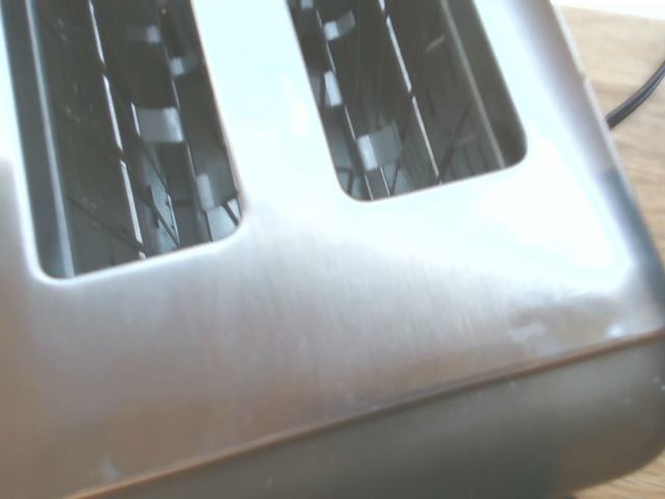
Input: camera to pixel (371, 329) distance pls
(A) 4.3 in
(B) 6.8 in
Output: (A) 4.3 in
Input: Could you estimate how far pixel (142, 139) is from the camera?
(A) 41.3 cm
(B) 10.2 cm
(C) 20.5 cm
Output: (C) 20.5 cm
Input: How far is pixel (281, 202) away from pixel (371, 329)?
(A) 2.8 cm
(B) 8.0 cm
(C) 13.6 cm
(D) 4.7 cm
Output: (A) 2.8 cm
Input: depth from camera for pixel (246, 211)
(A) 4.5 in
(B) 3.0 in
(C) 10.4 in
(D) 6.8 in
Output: (A) 4.5 in
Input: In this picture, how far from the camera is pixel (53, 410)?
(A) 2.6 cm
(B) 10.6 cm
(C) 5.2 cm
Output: (B) 10.6 cm
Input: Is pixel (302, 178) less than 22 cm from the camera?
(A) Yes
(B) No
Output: (A) Yes
